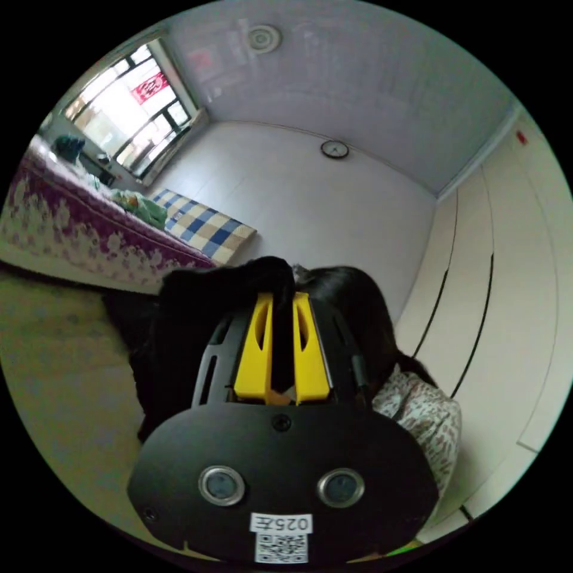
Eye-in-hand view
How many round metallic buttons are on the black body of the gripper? Two buttons
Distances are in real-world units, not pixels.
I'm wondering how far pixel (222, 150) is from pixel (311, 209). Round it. 1.8 metres.
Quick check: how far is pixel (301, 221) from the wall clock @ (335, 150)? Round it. 1.3 metres.
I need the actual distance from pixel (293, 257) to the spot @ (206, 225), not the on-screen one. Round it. 1.0 metres.
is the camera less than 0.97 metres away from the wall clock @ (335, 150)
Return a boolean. False
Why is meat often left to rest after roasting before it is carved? Resting helps the meat hold on to its juices when it is cut.
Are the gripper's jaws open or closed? The jaws are slightly open, with a narrow gap between them.
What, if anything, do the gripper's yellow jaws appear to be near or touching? The jaws are right up against something black and dark, but it isn't clear whether they are gripping it.
